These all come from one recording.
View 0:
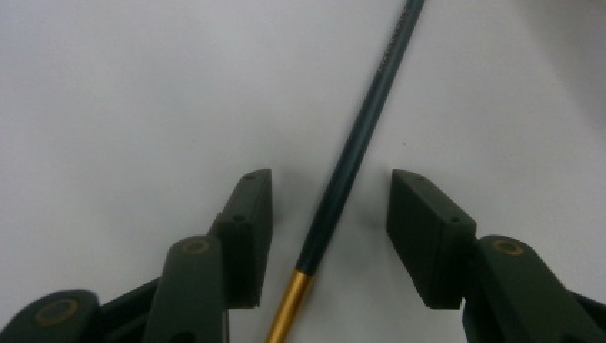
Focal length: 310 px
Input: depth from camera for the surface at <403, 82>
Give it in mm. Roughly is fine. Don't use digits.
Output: One hundred eleven millimetres
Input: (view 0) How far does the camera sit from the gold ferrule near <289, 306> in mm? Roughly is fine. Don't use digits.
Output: One hundred sixteen millimetres
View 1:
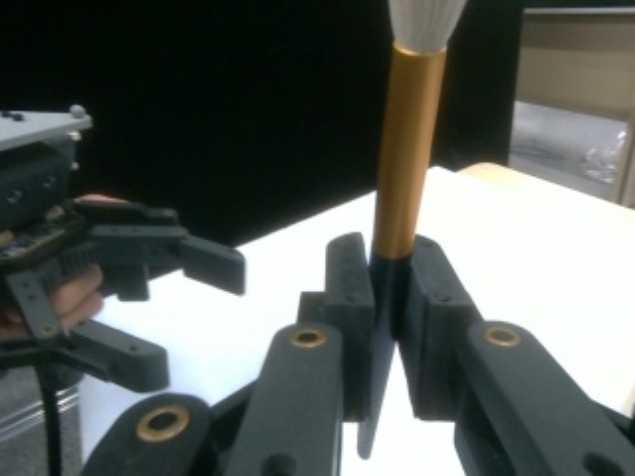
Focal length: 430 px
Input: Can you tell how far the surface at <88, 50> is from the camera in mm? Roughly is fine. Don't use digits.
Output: Eight hundred thirty-four millimetres
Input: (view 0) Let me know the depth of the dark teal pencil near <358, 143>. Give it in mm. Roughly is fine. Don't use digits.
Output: One hundred ten millimetres
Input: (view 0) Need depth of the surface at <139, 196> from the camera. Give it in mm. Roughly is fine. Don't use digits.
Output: One hundred seventeen millimetres
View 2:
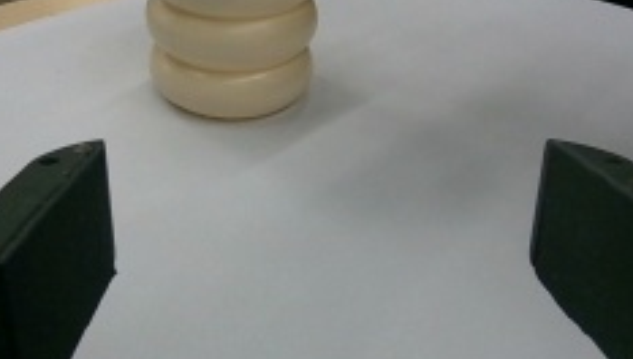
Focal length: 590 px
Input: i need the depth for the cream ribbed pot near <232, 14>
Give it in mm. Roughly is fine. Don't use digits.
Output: Three hundred two millimetres
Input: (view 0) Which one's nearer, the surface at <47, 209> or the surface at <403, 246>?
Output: The surface at <403, 246>
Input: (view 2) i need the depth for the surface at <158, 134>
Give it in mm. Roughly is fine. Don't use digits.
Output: Three hundred thirty-three millimetres
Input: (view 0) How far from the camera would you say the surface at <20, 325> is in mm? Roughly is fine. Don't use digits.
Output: Forty-eight millimetres
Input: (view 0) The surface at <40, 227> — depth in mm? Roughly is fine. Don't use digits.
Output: One hundred nineteen millimetres
